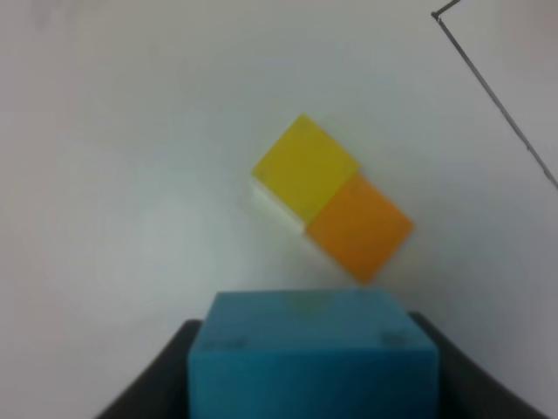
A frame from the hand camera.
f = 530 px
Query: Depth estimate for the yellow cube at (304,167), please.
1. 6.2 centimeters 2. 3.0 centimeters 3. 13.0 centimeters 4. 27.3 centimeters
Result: 4
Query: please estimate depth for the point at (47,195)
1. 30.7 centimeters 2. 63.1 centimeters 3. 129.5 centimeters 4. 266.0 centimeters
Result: 1
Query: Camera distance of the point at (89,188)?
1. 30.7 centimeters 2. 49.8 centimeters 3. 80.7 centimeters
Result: 1
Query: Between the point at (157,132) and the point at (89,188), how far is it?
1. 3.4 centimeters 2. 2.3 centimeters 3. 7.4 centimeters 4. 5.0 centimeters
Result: 4
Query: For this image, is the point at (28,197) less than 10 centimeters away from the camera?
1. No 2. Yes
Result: 1
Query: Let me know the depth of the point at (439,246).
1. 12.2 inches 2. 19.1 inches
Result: 1
